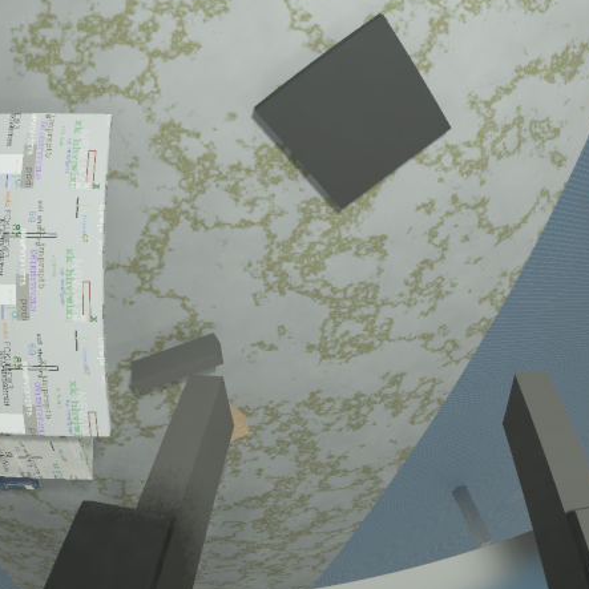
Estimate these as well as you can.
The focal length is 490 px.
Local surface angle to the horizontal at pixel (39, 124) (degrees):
38
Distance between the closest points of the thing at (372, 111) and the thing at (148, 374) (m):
0.156
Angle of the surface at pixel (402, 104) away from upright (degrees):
90
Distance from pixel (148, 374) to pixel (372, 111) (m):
0.281
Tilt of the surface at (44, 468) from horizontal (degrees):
0
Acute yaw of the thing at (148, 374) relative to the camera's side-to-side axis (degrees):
17
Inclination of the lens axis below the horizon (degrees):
48
